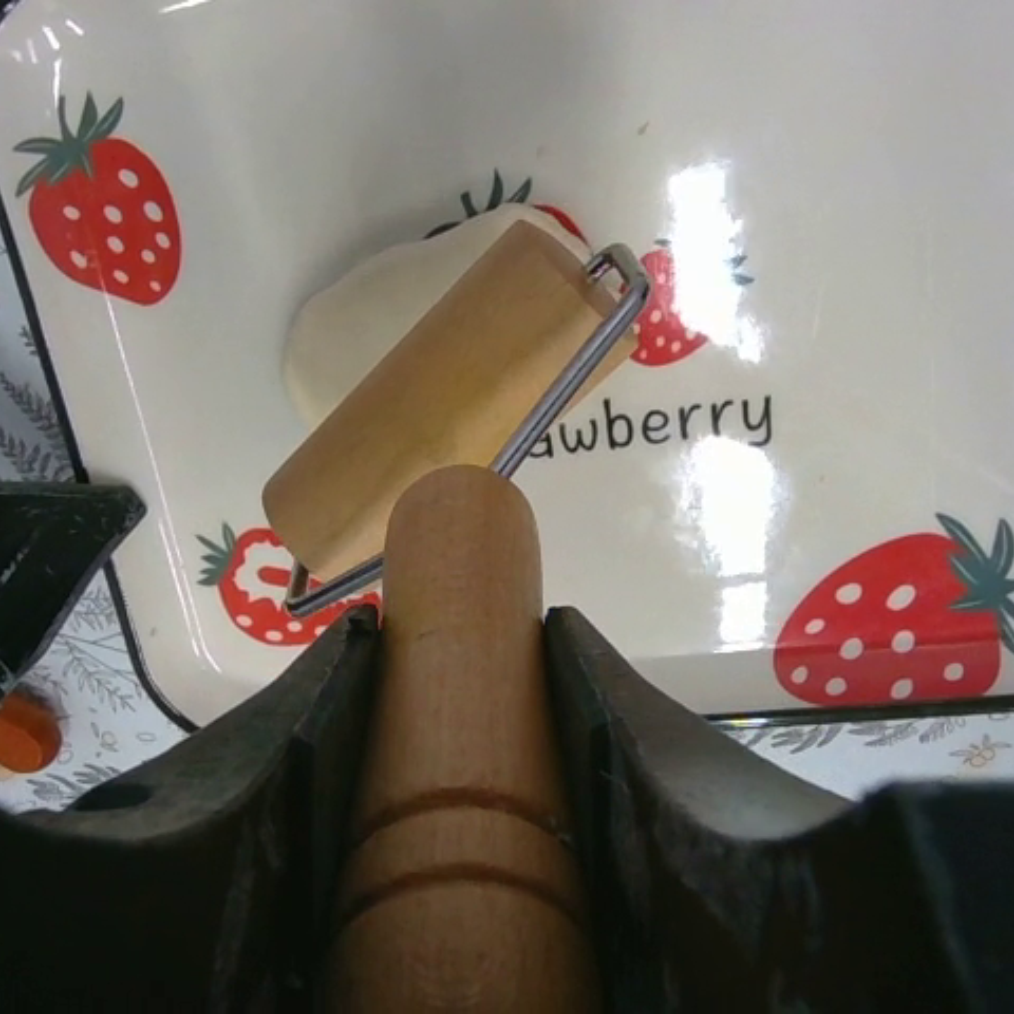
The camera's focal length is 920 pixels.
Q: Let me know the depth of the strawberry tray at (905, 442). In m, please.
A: 0.284 m
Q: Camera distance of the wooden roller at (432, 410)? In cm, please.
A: 20.9 cm
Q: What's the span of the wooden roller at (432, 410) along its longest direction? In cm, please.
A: 9.6 cm
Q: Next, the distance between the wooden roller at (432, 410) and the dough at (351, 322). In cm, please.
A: 9.3 cm
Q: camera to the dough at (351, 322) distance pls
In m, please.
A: 0.289 m
